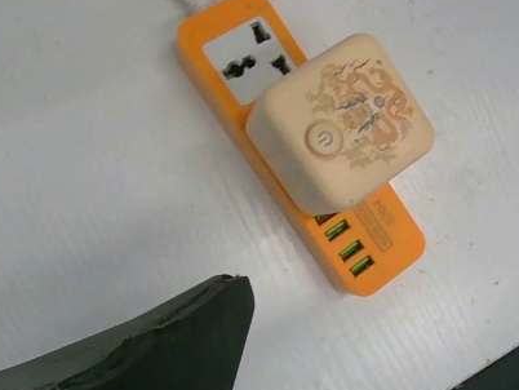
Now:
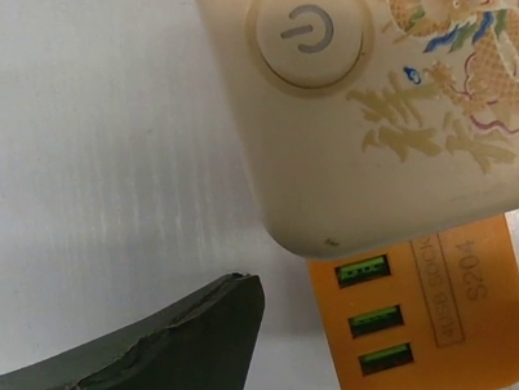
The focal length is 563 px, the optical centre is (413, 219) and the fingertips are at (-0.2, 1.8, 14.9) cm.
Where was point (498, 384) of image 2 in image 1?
[412, 261]
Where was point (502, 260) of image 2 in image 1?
[395, 202]
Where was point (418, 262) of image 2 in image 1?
[359, 216]
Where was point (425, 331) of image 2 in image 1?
[374, 246]
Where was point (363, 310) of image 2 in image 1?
[343, 247]
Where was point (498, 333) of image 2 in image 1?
[406, 237]
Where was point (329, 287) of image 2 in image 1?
[325, 242]
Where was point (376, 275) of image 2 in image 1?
[343, 229]
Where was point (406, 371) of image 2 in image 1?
[372, 268]
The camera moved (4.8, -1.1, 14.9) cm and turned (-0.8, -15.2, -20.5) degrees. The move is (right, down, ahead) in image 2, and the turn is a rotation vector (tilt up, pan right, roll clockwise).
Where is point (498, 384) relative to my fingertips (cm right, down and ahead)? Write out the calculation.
Match in image 1: (412, 261)
Lens distortion: small
With the camera's turn undone = (412, 261) rotated by (0.8, 15.2, 20.5) degrees = (547, 278)
Parallax in y = 278 - 384 = -106 px
Pixels from centre = 278 - 219 = 59 px
Depth = (focal length * move down - pixels from centre * move ahead) / parallax = (563 * (-1.1) - 59 * 14.9) / (-106) = (-619.3 - 879.1) / (-106) = -1498.4 / (-106) = 14.1 cm
Right of the camera = (x - centre x) * depth / focal length = (498 - 413) * 14.1 / 563 = 2.1 cm
Down from the camera = (y - centre y) * depth / focal length = (384 - 219) * 14.1 / 563 = 4.1 cm
Offset = (right, down, depth) - fingertips = (2.1, 4.1, 14.1) - (-0.2, 1.8, 14.9) = (2.3, 2.3, -0.8) cm
Between the fingers? maybe
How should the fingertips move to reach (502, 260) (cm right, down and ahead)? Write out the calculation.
Match in image 1: (395, 202)
Lens distortion: small
With the camera's turn undone = (395, 202) rotated by (0.8, 15.2, 20.5) degrees = (552, 215)
Parallax in x = 552 - 502 = 50 px
Pixels from centre = 552 - 413 = 139 px
Depth = (focal length * move right - pixels from centre * move ahead) / parallax = (563 * 4.8 - 139 * 14.9) / 50 = (2702.4 - 2071.1) / 50 = 631.3 / 50 = 12.6 cm
Right of the camera = (x - centre x) * depth / focal length = (502 - 413) * 12.6 / 563 = 2.0 cm
Down from the camera = (y - centre y) * depth / focal length = (260 - 219) * 12.6 / 563 = 0.9 cm
Offset = (right, down, depth) - fingertips = (2.0, 0.9, 12.6) - (-0.2, 1.8, 14.9) = (2.2, -0.9, -2.3) cm
Between the fingers? no
